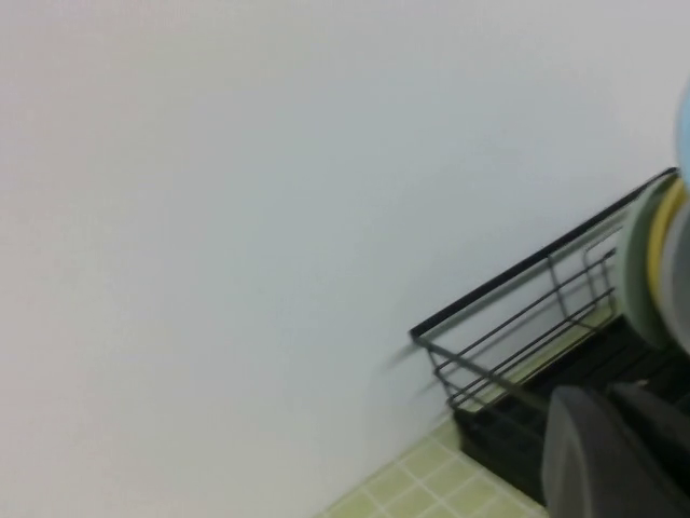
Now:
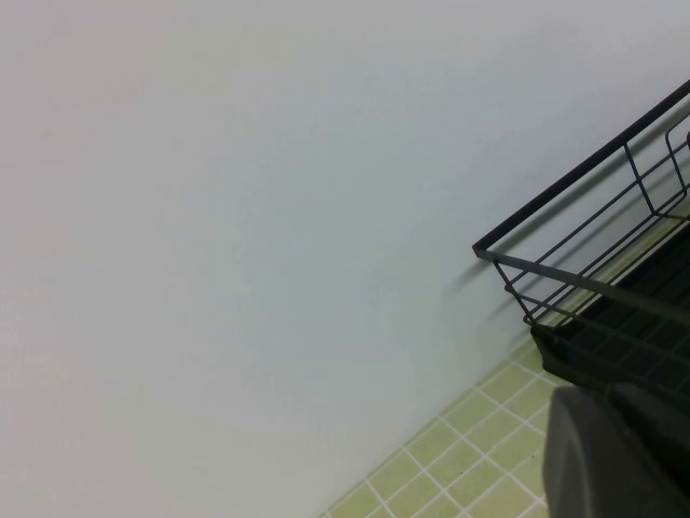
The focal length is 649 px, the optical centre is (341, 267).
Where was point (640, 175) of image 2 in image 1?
[559, 284]
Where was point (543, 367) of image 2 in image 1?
[461, 449]
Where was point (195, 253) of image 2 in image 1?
[159, 316]
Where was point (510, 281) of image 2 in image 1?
[438, 366]
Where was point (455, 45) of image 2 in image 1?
[417, 157]
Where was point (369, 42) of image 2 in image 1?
[343, 145]
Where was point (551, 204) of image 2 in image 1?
[481, 301]
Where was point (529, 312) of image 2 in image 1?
[451, 396]
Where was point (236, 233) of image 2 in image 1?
[200, 301]
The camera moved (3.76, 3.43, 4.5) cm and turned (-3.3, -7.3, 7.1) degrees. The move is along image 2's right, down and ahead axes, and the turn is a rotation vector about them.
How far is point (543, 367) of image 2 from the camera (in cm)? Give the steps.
Same point in image 1: (461, 449)
Lens distortion: small
With the camera's turn undone = (461, 449) rotated by (3.3, 7.3, -7.1) degrees = (567, 393)
Shift in y = 393 - 367 = 26 px
Pixels from centre = 393 - 267 = 126 px
Depth = (focal length * move down - pixels from centre * move ahead) / shift = (649 * 3.43 - 126 * 4.5) / 26 = (2226.07 - 567) / 26 = 1659.07 / 26 = 63.8 cm
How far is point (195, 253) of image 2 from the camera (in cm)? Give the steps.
Same point in image 1: (159, 316)
Lens distortion: small
With the camera's turn undone = (159, 316) rotated by (3.3, 7.3, -7.1) degrees = (251, 294)
Shift in x = 251 - 195 = 56 px
Pixels from centre = 251 - 341 = -90 px
Depth = (focal length * move right - pixels from centre * move ahead) / shift = (649 * 3.76 - (-90) * 4.5) / 56 = (2440.24 - (-405)) / 56 = 2845.24 / 56 = 50.8 cm
